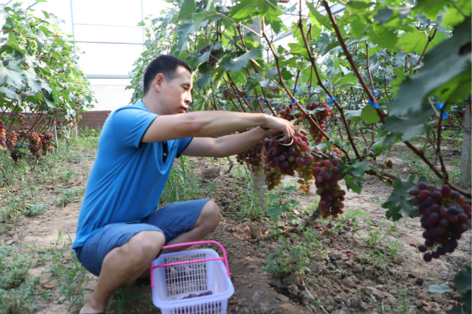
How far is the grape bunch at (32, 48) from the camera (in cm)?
379.9
